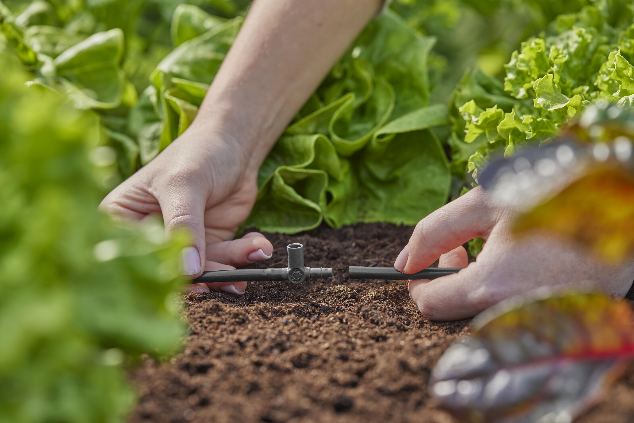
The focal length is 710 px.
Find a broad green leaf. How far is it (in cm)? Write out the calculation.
Pixel: (394, 175)
Edge pixels: (335, 226), (445, 118)
Span in pixels = sqrt((445 - 335)^2 + (226 - 118)^2) = 154 px
Physical span: about 10.6 cm
Distance = focal length * physical span / span in pixels = 710 * 10.6 / 154 = 48.9 cm
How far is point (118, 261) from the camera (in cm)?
24.0
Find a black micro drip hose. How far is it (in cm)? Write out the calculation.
Pixel: (397, 274)
Edge pixels: (349, 272), (462, 268)
Span in pixels = sqrt((462 - 349)^2 + (272 - 268)^2) = 113 px
Physical span: about 5.7 cm
Distance = focal length * physical span / span in pixels = 710 * 5.7 / 113 = 35.8 cm
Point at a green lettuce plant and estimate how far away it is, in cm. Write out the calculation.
Pixel: (331, 129)
Edge pixels: (153, 84), (445, 160)
Span in pixels = sqrt((445 - 153)^2 + (160 - 84)^2) = 302 px
Physical span: about 20.9 cm
Distance = focal length * physical span / span in pixels = 710 * 20.9 / 302 = 49.1 cm
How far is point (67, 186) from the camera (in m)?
0.23
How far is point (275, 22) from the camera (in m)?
0.46
